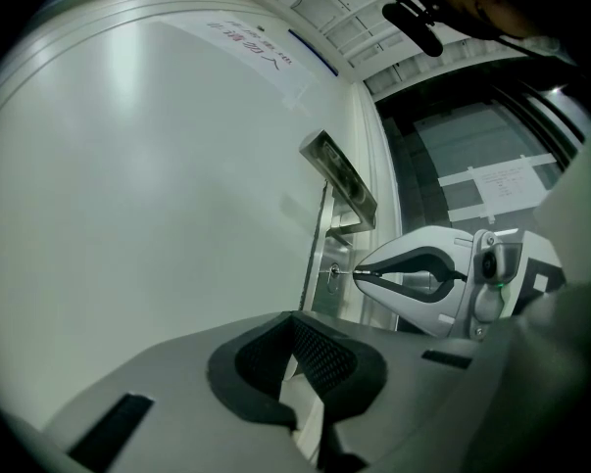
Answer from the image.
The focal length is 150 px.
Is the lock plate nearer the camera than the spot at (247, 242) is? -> No.
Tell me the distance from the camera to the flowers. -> The camera can't see the flowers from here.
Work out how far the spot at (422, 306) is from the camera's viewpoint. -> 9.5cm.
